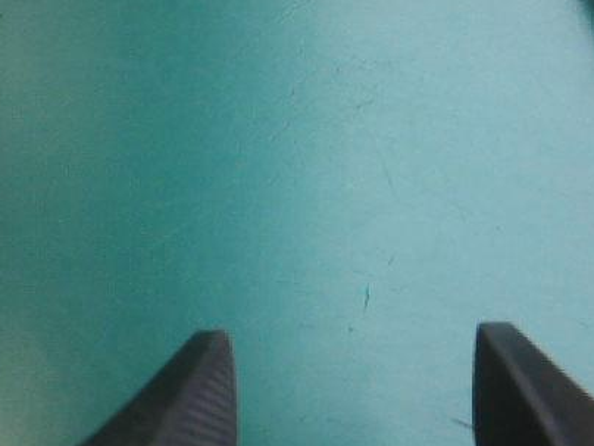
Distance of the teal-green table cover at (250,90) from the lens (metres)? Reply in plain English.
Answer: The z-distance from the camera to the teal-green table cover at (250,90) is 0.271 metres.
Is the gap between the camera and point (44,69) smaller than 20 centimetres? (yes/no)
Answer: no
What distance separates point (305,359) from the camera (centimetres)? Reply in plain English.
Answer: Point (305,359) lies at roughly 23.9 centimetres from the camera.
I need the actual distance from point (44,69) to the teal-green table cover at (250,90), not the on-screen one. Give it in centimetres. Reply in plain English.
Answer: Measured point to point, point (44,69) and the teal-green table cover at (250,90) are 7.5 centimetres apart.
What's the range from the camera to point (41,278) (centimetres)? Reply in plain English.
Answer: The camera sees point (41,278) at a depth of 24.6 centimetres.
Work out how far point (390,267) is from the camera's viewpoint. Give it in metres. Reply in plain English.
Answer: The distance between the lens and point (390,267) is 0.249 metres.
